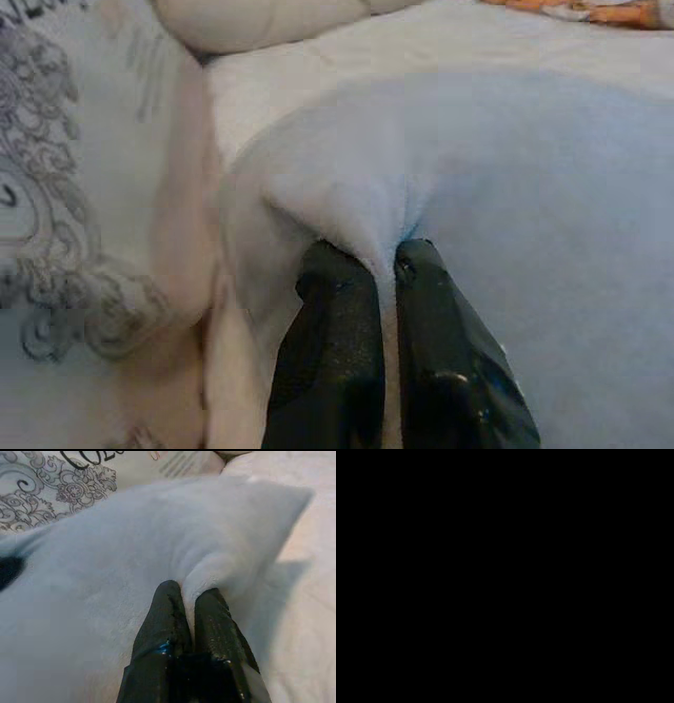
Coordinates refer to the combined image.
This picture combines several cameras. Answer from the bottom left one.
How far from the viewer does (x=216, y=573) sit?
3.32 inches

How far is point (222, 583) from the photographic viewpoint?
83 mm

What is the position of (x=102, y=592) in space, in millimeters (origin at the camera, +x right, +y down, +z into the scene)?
(-38, 10, 125)

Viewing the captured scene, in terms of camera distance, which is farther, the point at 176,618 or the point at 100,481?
the point at 100,481

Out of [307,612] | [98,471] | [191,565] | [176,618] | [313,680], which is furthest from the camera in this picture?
[98,471]

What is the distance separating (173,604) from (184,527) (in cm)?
6.2

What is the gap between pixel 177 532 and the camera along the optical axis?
12.5 centimetres

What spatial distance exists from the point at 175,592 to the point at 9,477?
1.287 ft

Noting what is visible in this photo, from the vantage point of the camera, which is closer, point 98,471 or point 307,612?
point 307,612

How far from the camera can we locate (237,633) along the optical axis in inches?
2.56

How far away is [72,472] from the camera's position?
1.365 feet

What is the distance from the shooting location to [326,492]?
1.575 ft

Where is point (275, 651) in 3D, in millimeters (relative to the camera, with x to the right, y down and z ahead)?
(132, 92, 255)

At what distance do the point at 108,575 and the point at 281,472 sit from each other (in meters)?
0.76

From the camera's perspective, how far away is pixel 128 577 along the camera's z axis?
129 mm

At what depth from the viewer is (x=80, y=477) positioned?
16.87 inches

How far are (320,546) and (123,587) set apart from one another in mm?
376
